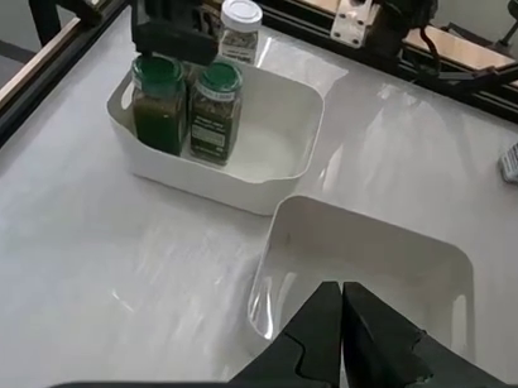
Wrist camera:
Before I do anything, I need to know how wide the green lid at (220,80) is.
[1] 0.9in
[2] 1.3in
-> [2] 1.3in
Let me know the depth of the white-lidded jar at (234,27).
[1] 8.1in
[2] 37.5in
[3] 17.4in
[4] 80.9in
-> [3] 17.4in
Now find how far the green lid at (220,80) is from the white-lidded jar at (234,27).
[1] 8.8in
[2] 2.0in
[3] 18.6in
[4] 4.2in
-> [4] 4.2in
